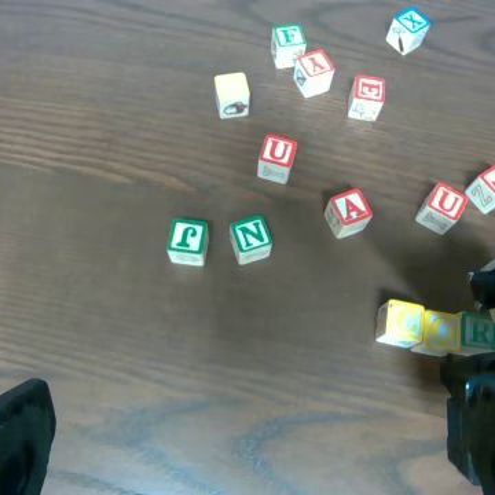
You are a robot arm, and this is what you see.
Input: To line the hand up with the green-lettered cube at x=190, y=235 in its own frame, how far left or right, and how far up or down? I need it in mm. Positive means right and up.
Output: -55, -84
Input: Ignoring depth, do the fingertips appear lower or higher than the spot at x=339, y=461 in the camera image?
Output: higher
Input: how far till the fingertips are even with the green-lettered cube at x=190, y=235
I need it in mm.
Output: 270
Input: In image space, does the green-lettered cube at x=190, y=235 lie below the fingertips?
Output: no
